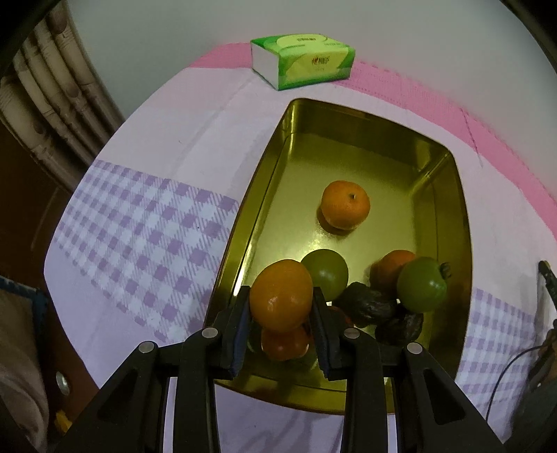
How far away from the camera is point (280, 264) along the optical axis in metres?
0.108

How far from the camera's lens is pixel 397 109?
0.798ft

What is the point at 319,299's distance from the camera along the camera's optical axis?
103mm

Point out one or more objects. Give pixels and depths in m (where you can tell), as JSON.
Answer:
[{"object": "gold metal tray", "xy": [240, 251]}, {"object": "green tissue box", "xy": [302, 61], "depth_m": 0.213}]

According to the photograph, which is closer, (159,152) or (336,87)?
(159,152)

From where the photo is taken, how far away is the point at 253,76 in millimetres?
267

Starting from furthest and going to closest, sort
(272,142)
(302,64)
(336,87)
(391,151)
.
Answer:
(336,87)
(302,64)
(391,151)
(272,142)

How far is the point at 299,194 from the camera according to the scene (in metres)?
0.185

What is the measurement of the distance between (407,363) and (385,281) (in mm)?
88

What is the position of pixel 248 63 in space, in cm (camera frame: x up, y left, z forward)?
(30.6, 5.5, 28.8)

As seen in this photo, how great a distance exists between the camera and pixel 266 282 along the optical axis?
0.101 metres

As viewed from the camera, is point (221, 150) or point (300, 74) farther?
point (300, 74)

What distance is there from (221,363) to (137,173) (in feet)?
0.757

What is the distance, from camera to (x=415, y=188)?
19.0 centimetres

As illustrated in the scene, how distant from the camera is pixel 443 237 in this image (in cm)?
15.9

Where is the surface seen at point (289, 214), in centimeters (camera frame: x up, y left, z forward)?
(1.8, -0.9, 17.9)

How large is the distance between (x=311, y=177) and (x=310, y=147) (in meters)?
0.038

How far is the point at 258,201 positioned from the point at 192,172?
8.7cm
